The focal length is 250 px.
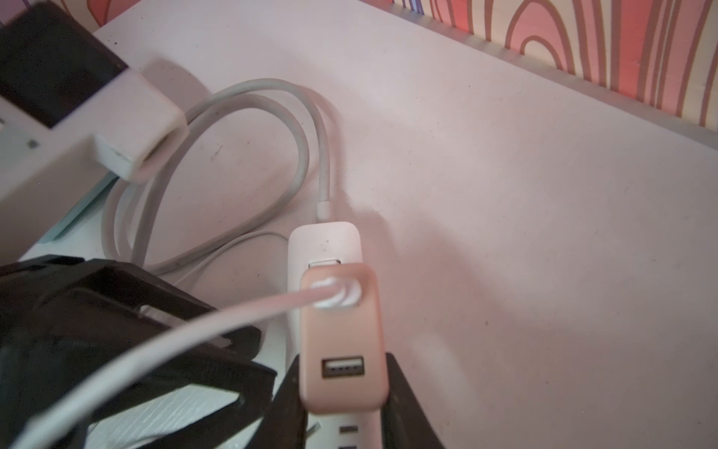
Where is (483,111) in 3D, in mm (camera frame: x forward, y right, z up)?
(186, 101, 78)

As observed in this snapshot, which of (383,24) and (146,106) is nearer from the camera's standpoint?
(146,106)

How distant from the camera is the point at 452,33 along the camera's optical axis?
0.23 m

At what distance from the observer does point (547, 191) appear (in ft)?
0.51

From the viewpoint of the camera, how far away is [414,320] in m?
0.14

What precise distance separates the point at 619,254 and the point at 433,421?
12.9 centimetres

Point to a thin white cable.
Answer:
[175, 333]

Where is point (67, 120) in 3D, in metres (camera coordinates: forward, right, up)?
(0.076, -0.085, 0.029)

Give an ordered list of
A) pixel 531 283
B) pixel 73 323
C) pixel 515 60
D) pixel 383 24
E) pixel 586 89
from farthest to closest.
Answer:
pixel 383 24 → pixel 515 60 → pixel 586 89 → pixel 531 283 → pixel 73 323

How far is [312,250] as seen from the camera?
138mm

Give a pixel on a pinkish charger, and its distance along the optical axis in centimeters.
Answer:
[341,338], 7.6 centimeters

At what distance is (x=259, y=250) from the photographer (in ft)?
0.56

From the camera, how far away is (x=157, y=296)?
0.12 meters

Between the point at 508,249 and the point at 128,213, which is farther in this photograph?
the point at 128,213

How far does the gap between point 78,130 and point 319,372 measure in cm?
10.0

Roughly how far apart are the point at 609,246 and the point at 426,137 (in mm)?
121

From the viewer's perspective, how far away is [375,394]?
0.234ft

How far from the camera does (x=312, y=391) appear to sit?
0.07m

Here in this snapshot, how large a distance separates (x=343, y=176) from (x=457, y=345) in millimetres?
121
